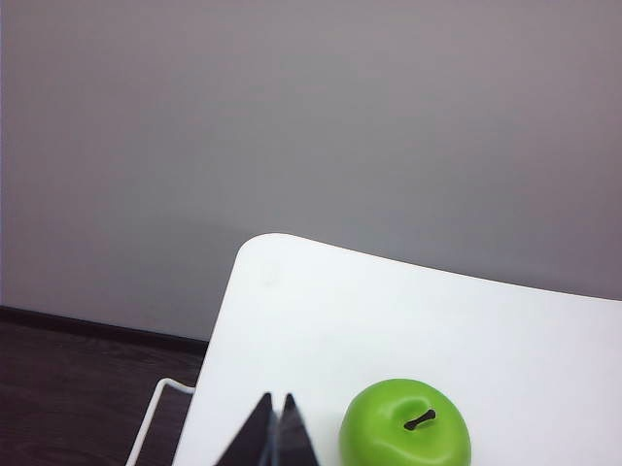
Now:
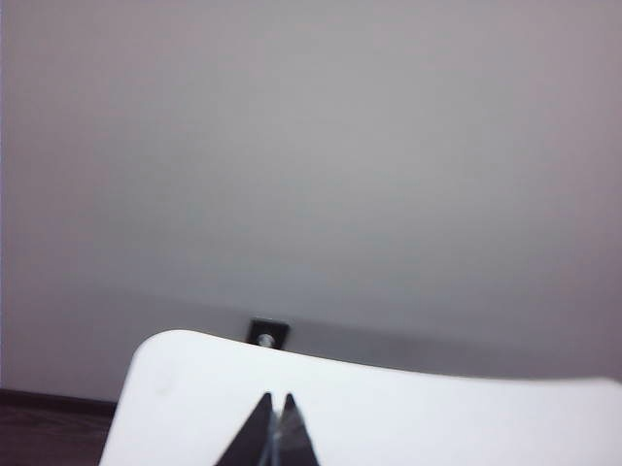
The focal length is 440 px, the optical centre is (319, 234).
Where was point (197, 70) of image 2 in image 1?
out of view
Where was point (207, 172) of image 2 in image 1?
[299, 91]
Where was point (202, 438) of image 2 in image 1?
[310, 331]
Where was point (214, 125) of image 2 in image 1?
[307, 36]
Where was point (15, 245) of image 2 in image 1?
[117, 176]
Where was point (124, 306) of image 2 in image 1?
[218, 241]
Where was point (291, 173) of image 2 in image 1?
[388, 88]
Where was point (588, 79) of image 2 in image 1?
out of view
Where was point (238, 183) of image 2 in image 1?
[331, 104]
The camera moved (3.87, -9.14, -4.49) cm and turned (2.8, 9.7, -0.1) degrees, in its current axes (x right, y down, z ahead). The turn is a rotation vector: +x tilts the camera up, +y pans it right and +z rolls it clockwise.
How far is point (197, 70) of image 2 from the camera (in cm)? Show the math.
Match in image 1: out of view, so can't triangulate
Depth by eye ≈ 66.6 cm
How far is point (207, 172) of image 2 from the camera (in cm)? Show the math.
Match in image 1: (299, 91)
Lens distortion: small
With the camera's turn undone = (299, 91) rotated by (-2.8, -9.7, 0.1) degrees = (224, 111)
Parallax in y = 111 - 172 = -61 px
Pixels from centre = 111 - 234 = -123 px
Depth = (focal length · move down - pixels from centre · move ahead) / parallax = (440 · (-9.14) - (-123) · (-4.49)) / (-61) = (-4021.6 - 552.27) / (-61) = -4573.87 / (-61) = 75.0 cm
